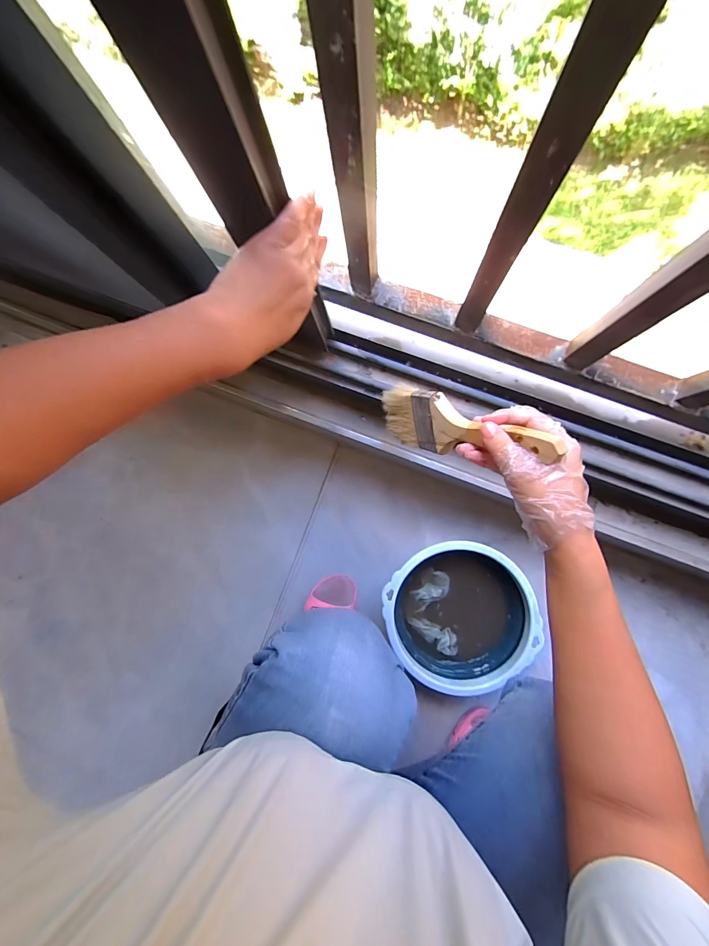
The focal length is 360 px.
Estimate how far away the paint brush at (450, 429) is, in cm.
36.4
